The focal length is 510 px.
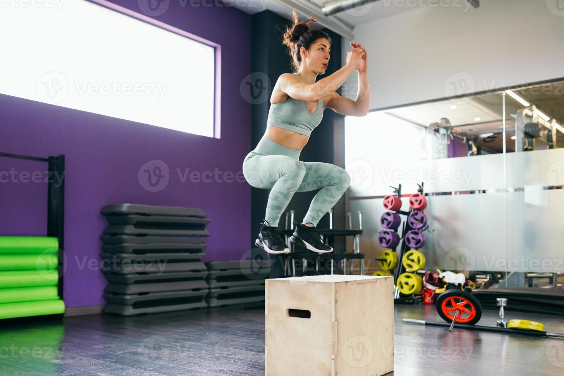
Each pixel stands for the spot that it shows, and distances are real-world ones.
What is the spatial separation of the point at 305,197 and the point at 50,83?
11.2 feet

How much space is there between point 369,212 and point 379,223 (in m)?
0.21

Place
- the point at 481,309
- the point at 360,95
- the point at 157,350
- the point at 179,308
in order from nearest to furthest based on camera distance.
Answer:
the point at 360,95
the point at 157,350
the point at 481,309
the point at 179,308

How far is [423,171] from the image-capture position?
662 centimetres

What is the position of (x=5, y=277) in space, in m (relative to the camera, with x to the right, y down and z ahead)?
(-2.08, 0.67, 3.87)

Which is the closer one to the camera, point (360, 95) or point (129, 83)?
point (360, 95)

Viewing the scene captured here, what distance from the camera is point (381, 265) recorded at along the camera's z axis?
6336 millimetres

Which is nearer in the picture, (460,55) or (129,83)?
(129,83)

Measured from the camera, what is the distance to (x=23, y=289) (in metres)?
4.00

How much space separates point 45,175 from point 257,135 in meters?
2.68

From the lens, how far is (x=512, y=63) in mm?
5945

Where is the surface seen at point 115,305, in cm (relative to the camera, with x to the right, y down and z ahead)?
(-151, 107, 465)

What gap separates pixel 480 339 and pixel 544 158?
3.16m

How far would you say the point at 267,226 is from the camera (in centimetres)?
226

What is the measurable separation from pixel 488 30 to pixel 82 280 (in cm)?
528

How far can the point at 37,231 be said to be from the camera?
4.36 meters

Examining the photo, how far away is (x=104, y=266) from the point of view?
4812mm

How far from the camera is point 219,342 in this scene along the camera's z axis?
10.7ft

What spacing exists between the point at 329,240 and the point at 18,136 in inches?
135

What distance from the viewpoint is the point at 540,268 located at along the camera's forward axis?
5.69 m

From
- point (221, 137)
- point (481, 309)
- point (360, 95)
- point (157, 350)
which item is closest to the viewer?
point (360, 95)

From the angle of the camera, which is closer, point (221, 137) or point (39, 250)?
point (39, 250)

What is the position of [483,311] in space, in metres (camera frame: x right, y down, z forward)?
(1.94, 1.19, 4.95)
